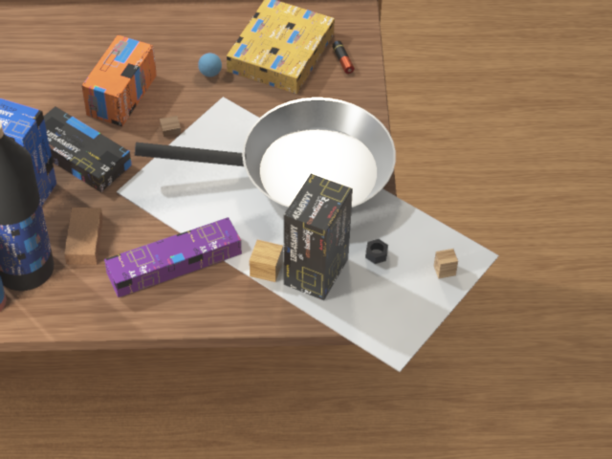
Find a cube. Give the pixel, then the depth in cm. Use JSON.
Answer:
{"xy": [266, 260], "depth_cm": 199.8}

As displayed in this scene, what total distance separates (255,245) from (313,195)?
0.151 meters

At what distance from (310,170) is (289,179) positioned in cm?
3.8

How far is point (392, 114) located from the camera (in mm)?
3366

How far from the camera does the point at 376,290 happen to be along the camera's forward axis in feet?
6.619

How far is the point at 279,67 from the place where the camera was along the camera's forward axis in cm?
225.7

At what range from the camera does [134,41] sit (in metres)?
2.244

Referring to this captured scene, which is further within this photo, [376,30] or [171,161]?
[376,30]

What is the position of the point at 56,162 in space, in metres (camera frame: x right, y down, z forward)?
(-0.396, -0.107, 2.158)

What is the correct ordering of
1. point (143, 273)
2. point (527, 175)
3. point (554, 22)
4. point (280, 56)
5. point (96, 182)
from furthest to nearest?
point (554, 22)
point (527, 175)
point (280, 56)
point (96, 182)
point (143, 273)

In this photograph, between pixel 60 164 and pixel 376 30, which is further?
pixel 376 30

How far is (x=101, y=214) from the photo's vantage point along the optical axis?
6.849 ft

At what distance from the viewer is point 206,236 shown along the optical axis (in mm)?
2030

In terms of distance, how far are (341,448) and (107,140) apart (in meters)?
0.942

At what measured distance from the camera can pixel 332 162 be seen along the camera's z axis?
7.117 feet

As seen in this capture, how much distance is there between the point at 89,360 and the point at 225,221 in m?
0.965

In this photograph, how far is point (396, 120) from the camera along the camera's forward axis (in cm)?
335.4

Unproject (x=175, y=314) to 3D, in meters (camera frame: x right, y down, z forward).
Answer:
(-0.191, 0.124, 1.989)
